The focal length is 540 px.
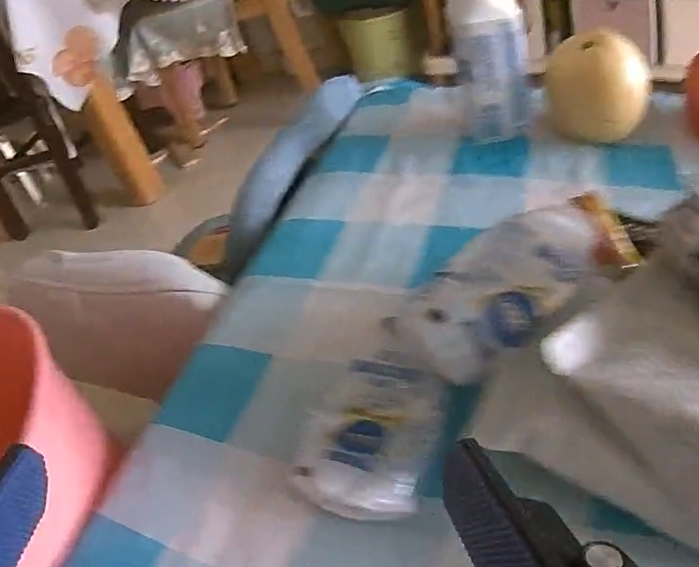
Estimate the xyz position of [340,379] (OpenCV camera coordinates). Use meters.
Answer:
(-0.003, 0.042, 0.237)

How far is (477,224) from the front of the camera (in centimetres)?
32.1

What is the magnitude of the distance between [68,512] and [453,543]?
0.570 ft

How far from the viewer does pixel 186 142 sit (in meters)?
1.558

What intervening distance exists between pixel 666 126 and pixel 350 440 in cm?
34.4

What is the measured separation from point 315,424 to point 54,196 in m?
1.672

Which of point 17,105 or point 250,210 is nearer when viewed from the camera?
point 250,210

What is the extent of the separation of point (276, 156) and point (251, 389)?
20.8cm

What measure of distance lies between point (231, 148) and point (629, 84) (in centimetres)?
130.8

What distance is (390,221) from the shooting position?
34.1cm

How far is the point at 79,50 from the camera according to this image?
1.059 metres

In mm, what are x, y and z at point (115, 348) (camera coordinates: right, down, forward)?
(-170, 47, 368)

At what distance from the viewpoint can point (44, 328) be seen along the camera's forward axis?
387mm

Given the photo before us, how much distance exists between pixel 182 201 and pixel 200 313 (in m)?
1.089

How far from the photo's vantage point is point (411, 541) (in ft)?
0.630

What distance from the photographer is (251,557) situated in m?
0.197

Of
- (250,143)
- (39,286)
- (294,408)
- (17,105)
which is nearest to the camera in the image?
(294,408)

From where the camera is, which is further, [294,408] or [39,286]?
[39,286]

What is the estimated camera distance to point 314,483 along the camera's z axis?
0.660 feet

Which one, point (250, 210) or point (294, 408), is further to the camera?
point (250, 210)

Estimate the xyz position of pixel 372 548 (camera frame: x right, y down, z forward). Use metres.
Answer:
(0.012, 0.102, 0.193)

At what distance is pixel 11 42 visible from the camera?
3.218ft

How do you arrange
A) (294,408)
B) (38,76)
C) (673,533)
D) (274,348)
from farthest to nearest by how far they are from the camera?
(38,76), (274,348), (294,408), (673,533)
